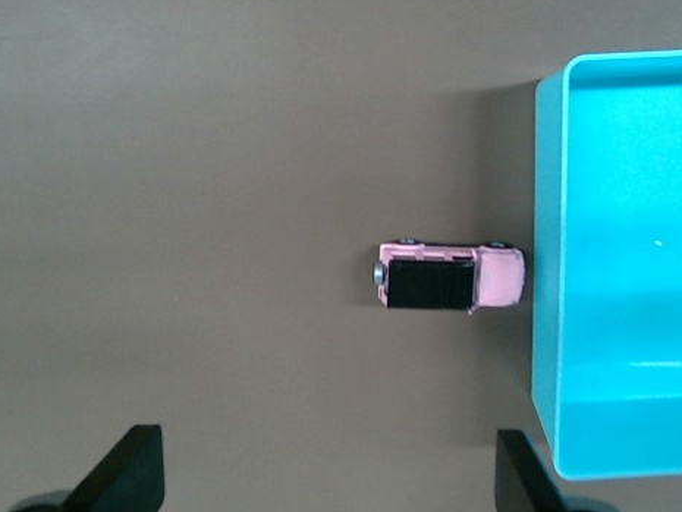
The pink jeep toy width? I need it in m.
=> approx. 0.050 metres
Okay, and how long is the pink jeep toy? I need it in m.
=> approx. 0.123 metres
